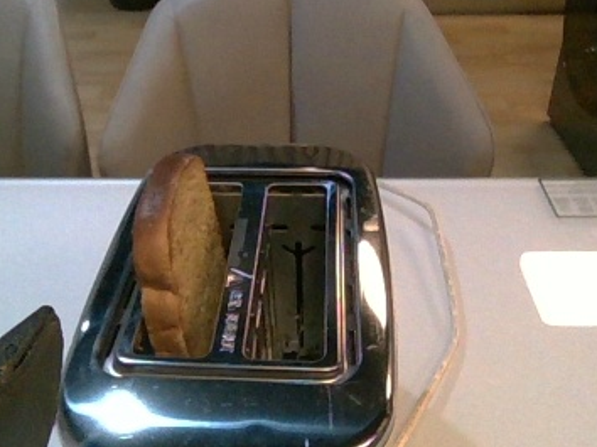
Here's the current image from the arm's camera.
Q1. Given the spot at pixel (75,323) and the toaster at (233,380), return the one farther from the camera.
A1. the spot at pixel (75,323)

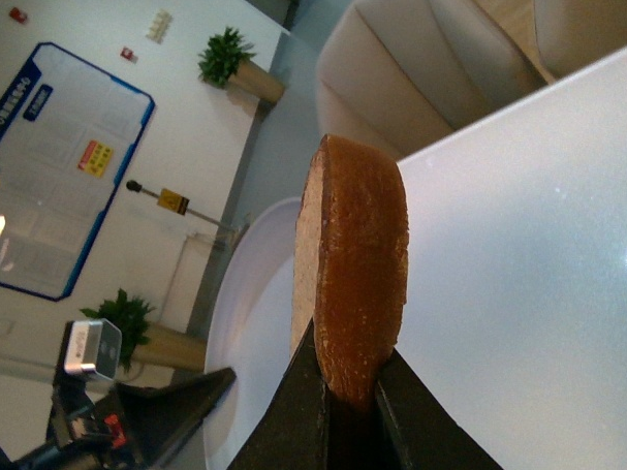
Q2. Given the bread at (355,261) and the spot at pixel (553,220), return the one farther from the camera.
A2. the spot at pixel (553,220)

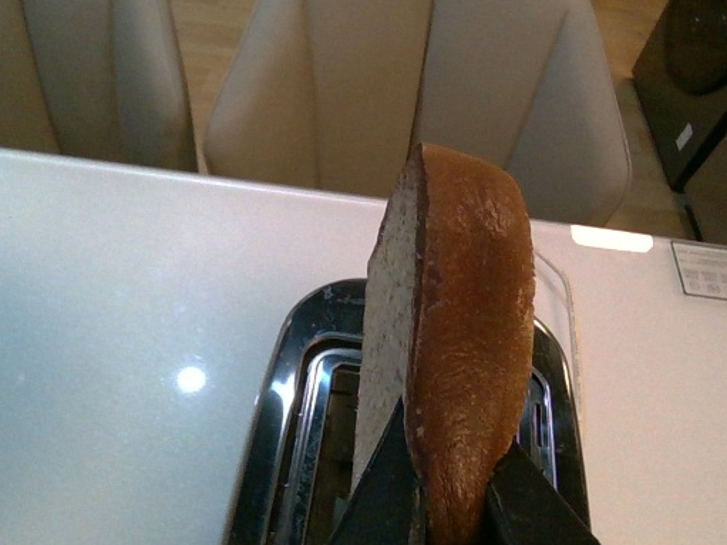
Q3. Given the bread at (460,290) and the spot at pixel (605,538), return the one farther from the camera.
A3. the spot at pixel (605,538)

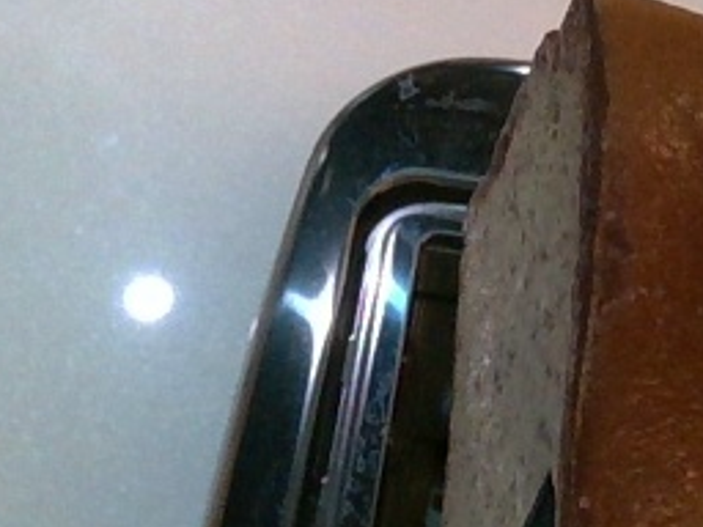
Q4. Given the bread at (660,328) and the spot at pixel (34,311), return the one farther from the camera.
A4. the spot at pixel (34,311)

